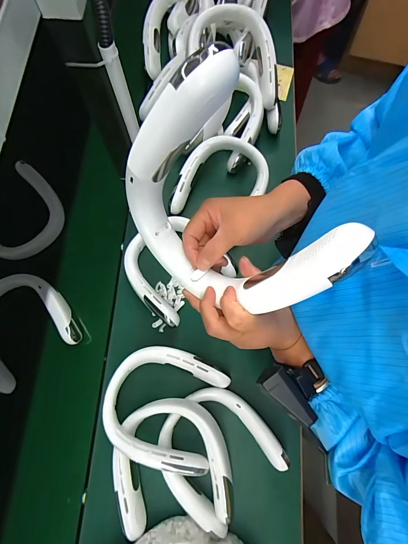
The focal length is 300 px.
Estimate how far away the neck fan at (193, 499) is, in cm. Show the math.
Edge pixels: (219, 388), (279, 471)
Physical size ≈ 18.3 cm
Size in pixels = √((279 − 219)² + (471 − 388)²) = 102 px
Depth = focal length × physical size ÷ size in pixels = 300 × 18.3 ÷ 102 = 53.8 cm
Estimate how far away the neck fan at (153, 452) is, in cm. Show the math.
Edge pixels: (177, 349), (146, 466)
Physical size ≈ 21.3 cm
Size in pixels = √((177 − 146)² + (466 − 349)²) = 121 px
Depth = focal length × physical size ÷ size in pixels = 300 × 21.3 ÷ 121 = 52.8 cm
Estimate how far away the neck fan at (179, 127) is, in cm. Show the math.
Edge pixels: (168, 84), (329, 289)
Physical size ≈ 24.5 cm
Size in pixels = √((329 − 168)² + (289 − 84)²) = 261 px
Depth = focal length × physical size ÷ size in pixels = 300 × 24.5 ÷ 261 = 28.2 cm
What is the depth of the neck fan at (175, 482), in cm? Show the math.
Edge pixels: (139, 408), (139, 537)
Physical size ≈ 21.8 cm
Size in pixels = 537 − 408 = 129 px
Depth = focal length × physical size ÷ size in pixels = 300 × 21.8 ÷ 129 = 50.7 cm
